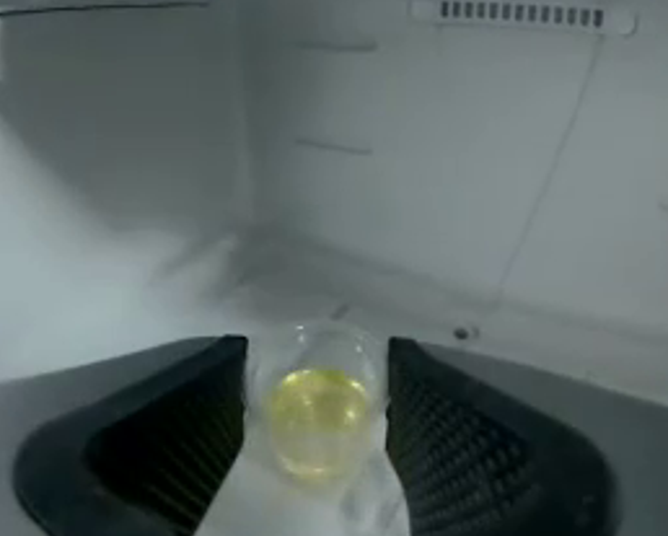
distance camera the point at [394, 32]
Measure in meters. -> Close to 0.173 m.
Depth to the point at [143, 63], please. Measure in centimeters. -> 18.1 cm, roughly.
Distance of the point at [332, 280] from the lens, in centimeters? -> Around 25.8 cm.
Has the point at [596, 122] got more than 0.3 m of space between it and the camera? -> No
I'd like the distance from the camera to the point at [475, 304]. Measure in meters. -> It's roughly 0.235 m from the lens.
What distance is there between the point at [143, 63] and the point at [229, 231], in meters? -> It's about 0.138 m.
